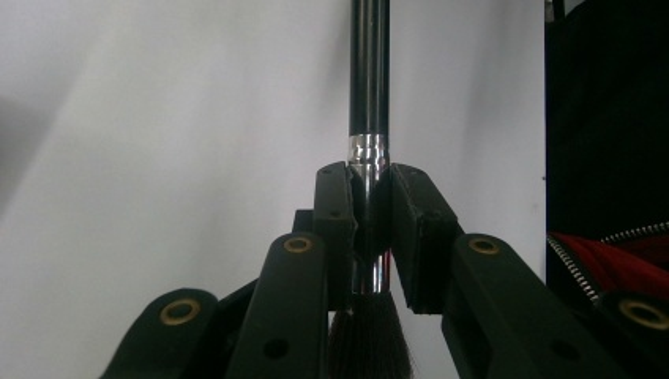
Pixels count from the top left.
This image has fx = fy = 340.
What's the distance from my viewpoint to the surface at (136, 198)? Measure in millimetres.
168 millimetres.

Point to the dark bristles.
(366, 341)

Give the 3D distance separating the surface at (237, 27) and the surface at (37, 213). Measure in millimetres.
142 millimetres.

